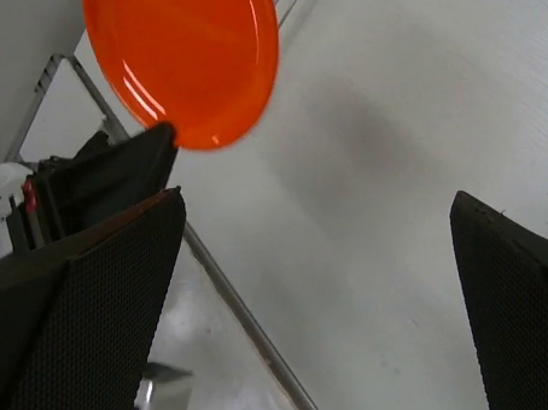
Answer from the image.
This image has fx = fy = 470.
how far away is the orange-red plate at pixel (182, 22) from the camera in this shot
=> It's about 294 millimeters away.
Is the orange-red plate at pixel (182, 22) positioned to the left or right of the gripper in this frame?
=> Left.
